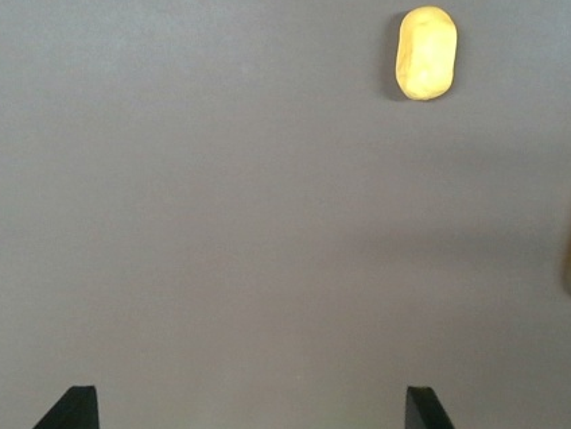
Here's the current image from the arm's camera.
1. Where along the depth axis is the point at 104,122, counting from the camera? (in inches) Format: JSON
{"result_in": 24.7}
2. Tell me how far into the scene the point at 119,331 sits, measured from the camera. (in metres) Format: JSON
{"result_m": 0.698}
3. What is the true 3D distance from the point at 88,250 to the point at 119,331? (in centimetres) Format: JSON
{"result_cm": 11.8}
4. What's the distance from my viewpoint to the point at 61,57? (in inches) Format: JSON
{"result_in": 24.1}
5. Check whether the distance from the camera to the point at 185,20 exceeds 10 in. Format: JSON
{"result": true}
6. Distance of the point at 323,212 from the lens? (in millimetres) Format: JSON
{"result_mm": 632}
